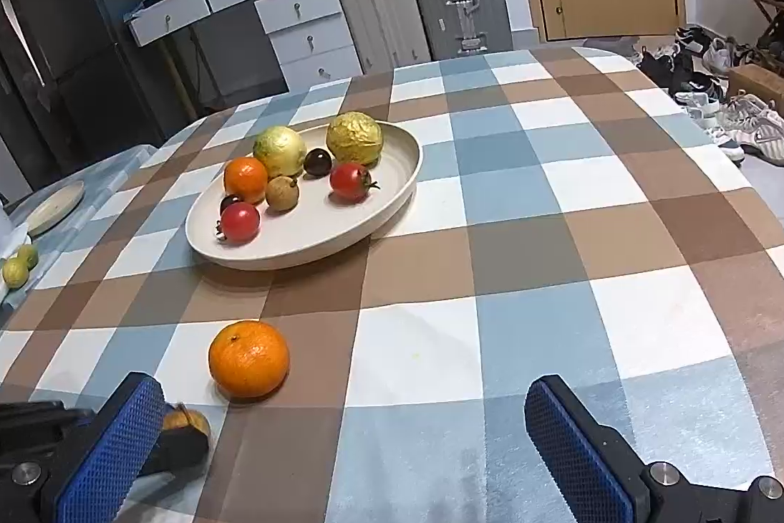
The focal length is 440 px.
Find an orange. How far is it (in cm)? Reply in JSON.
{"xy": [246, 352], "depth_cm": 20.9}
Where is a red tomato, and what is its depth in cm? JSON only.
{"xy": [238, 223], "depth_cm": 32.7}
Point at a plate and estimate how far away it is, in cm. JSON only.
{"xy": [294, 230], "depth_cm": 33.4}
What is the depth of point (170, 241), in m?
0.392
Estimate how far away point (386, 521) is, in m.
0.155
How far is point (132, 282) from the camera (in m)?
0.356
